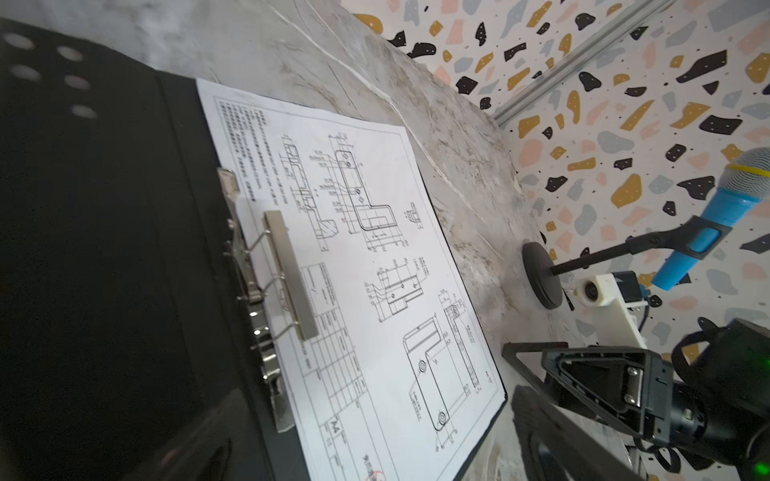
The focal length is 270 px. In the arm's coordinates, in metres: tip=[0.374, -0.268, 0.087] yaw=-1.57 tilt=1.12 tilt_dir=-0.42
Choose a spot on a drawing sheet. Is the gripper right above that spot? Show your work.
Drawing sheet: at (394, 386)
Spot straight below the gripper: (289, 411)
Error right in the picture ≈ 0.077 m
Error up in the picture ≈ 0.014 m
Picture right, in the arm's axes = (cos(yaw), sin(yaw)) = (cos(-1.57), sin(-1.57)) = (0.001, -1.000)
Picture up, in the arm's axes = (-sin(yaw), cos(yaw)) = (1.000, 0.001)
Move = error right × picture right + error up × picture up = 0.077 × (0.001, -1.000) + 0.014 × (1.000, 0.001) = (0.014, -0.077) m
Goal = tip + move = (0.374, -0.268) + (0.014, -0.077) = (0.388, -0.345) m
Distance to move = √(0.014² + (-0.077)²) = 0.078 m
Lined up (within 0.02 m)? 0.078 ≥ 0.02, so no
